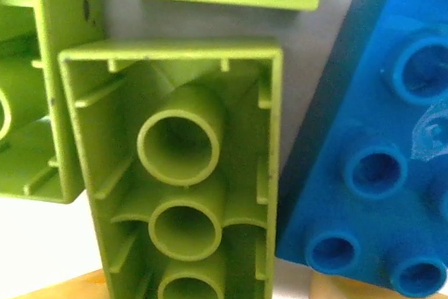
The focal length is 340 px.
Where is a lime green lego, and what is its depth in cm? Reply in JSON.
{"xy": [182, 231], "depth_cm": 6.7}
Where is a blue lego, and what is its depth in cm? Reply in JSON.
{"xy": [396, 172], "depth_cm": 5.1}
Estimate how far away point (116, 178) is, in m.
0.062
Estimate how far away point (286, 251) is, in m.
0.061
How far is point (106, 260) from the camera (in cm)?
6.3
